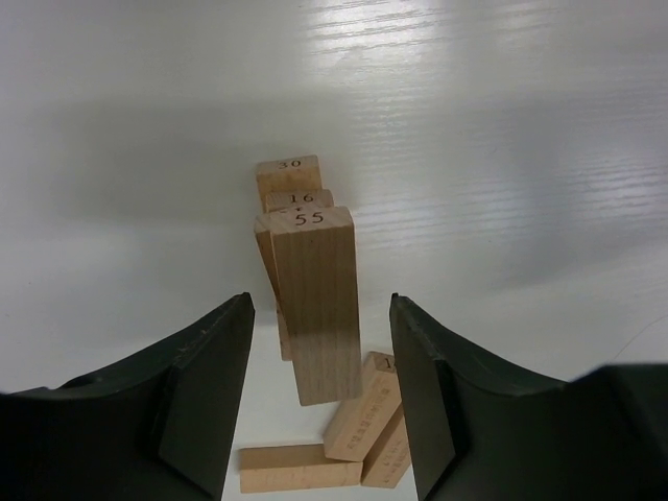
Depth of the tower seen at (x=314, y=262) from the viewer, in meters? 0.130
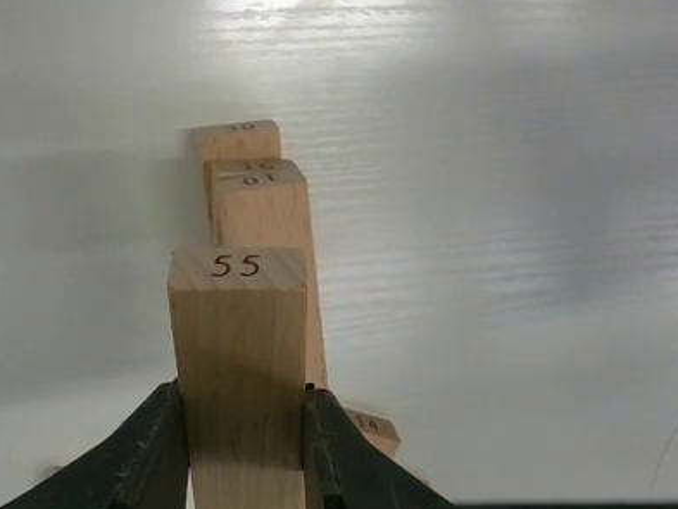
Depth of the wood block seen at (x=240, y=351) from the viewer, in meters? 0.127
